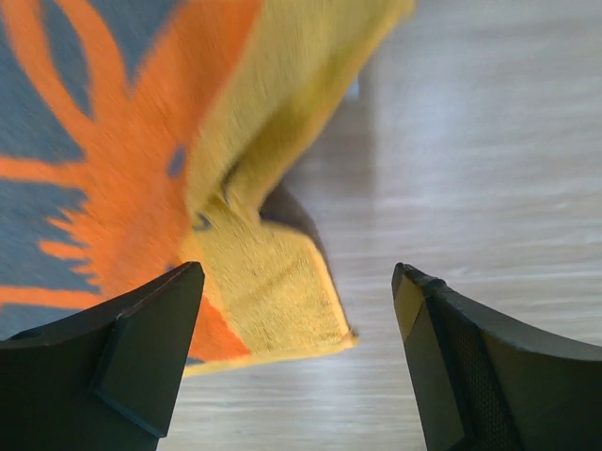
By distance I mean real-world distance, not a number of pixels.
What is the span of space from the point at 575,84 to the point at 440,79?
6.0cm

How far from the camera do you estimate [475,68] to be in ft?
0.53

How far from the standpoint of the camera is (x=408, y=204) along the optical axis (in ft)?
0.63

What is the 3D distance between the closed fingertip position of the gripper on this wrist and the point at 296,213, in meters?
0.06

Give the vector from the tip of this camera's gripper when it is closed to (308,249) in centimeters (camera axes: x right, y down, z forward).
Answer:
(0.6, -0.4, 5.8)

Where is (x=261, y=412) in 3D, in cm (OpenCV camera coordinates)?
(-3.0, 14.1, 27.5)

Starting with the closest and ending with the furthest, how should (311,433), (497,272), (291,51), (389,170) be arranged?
1. (291,51)
2. (389,170)
3. (497,272)
4. (311,433)

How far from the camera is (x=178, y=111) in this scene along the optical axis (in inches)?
6.99

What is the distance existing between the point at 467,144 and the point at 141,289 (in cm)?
15.7

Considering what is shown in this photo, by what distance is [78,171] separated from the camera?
0.638ft

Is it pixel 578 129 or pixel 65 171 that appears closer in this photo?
pixel 578 129

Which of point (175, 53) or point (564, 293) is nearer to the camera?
point (175, 53)

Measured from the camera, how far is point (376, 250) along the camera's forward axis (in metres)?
0.21

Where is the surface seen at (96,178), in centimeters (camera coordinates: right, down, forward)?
(-11.0, -2.5, 19.5)

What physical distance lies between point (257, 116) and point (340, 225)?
71 mm

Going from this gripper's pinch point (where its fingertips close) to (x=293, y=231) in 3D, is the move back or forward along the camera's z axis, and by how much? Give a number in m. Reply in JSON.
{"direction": "forward", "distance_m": 0.054}

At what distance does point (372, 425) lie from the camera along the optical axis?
27.4cm

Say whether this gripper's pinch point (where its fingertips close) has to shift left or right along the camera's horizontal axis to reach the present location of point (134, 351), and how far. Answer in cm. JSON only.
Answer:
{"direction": "left", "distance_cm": 3.9}

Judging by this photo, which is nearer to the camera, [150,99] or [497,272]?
[150,99]

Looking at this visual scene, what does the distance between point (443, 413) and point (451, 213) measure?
0.12 metres

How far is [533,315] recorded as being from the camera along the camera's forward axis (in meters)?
0.22

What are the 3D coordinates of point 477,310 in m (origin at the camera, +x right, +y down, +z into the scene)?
(0.046, 0.022, 0.095)

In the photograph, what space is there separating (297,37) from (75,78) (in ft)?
0.35

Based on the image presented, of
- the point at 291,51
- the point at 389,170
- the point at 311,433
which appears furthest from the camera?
the point at 311,433

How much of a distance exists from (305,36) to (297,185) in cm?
7.0

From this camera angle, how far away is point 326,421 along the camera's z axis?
27.5cm

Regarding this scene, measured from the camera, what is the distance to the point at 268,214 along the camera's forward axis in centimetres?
20.1
